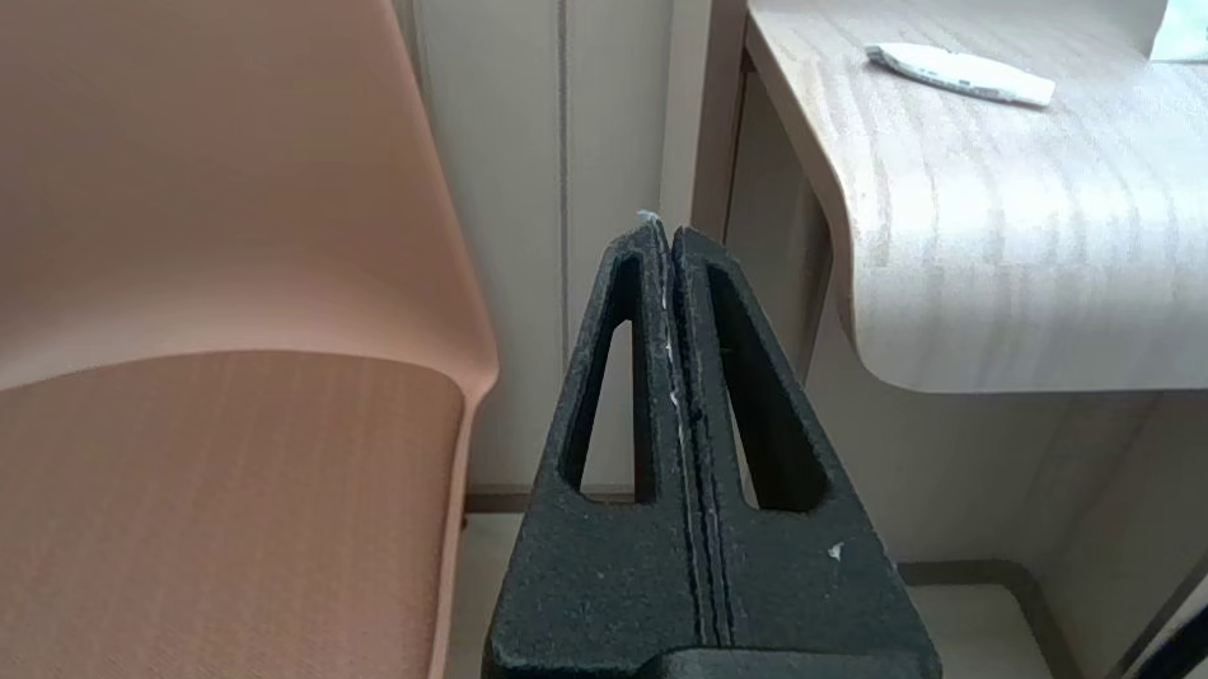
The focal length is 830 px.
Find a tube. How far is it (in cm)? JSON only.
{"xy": [960, 74], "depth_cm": 32.9}
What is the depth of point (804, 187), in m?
0.32
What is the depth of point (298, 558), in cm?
48.1
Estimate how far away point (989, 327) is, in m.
0.28
